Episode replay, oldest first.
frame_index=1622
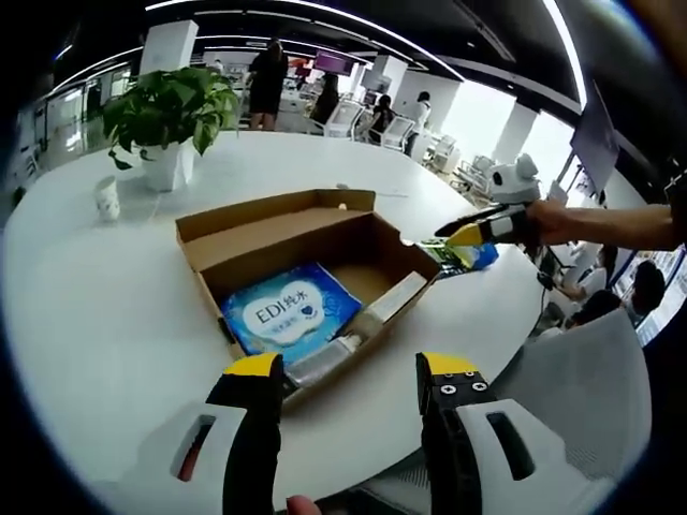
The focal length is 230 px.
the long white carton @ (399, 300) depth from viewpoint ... 284 mm
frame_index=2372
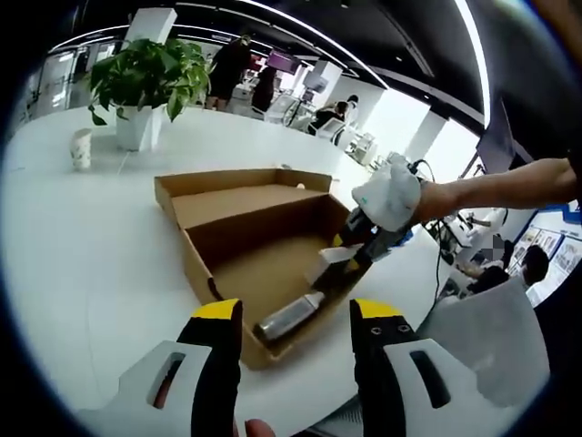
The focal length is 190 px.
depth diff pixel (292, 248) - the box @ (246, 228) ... 90 mm
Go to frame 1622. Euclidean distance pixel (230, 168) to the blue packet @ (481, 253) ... 726 mm
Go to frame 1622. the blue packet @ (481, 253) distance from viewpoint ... 519 mm
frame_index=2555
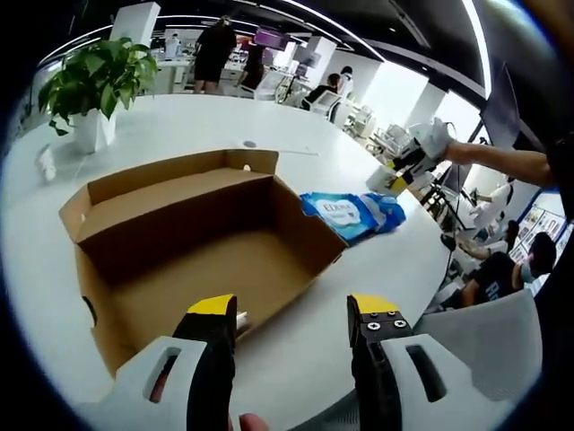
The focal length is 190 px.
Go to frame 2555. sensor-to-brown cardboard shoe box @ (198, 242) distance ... 250 mm
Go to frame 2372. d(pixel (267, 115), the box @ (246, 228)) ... 2588 mm
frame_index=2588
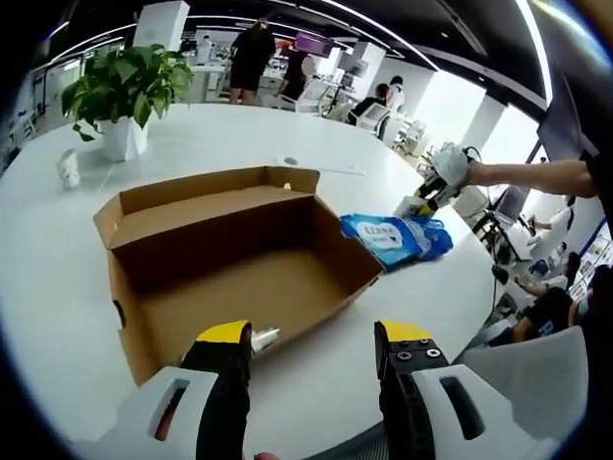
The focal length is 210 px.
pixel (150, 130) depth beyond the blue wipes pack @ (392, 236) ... 101 mm
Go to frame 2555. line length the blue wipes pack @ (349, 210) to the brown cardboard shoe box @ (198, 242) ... 304 mm
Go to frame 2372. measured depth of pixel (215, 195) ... 314 mm
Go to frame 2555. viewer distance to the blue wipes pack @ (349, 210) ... 400 mm
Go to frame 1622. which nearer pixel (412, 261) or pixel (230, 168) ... pixel (412, 261)
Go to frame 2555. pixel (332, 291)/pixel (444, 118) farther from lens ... pixel (444, 118)
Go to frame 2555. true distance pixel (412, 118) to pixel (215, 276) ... 5340 mm
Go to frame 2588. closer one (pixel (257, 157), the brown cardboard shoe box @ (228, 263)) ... the brown cardboard shoe box @ (228, 263)
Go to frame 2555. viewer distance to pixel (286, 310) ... 237 mm
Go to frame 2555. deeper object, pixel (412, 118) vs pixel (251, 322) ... pixel (412, 118)
